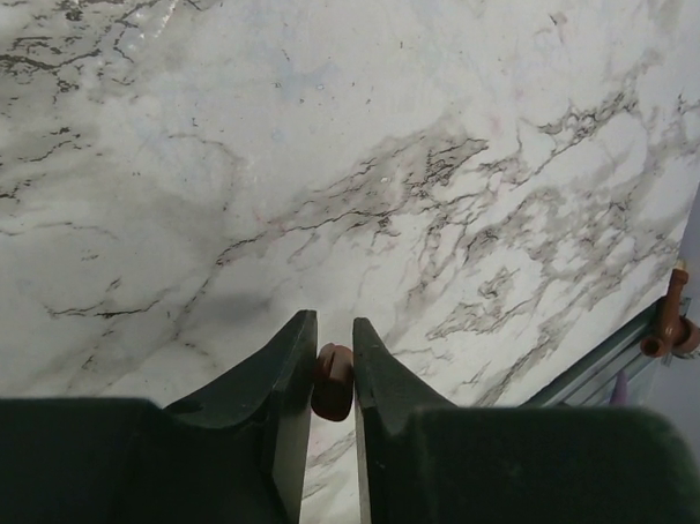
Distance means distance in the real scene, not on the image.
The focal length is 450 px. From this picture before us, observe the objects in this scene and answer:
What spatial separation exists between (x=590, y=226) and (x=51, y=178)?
1.002 ft

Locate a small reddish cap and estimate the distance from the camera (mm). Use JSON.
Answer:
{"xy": [334, 381], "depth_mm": 129}

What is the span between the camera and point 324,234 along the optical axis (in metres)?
0.17

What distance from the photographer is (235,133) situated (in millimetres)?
141

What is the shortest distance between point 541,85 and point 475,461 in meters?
0.23

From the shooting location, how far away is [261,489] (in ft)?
0.22

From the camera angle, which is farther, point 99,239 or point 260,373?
point 99,239

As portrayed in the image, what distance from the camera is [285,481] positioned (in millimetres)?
88

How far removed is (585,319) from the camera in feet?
1.17

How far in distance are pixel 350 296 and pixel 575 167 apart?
168mm

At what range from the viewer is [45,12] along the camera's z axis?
0.10 metres

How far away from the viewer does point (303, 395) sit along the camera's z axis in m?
0.11

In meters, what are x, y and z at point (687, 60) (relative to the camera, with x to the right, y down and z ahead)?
(0.228, -0.136, 0.305)

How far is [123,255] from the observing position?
134 millimetres

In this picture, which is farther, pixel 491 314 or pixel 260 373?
pixel 491 314

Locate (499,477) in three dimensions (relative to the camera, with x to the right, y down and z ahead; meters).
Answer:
(0.011, 0.015, 0.031)

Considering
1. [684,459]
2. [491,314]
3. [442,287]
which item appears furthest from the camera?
[491,314]

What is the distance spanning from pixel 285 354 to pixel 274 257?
0.215ft
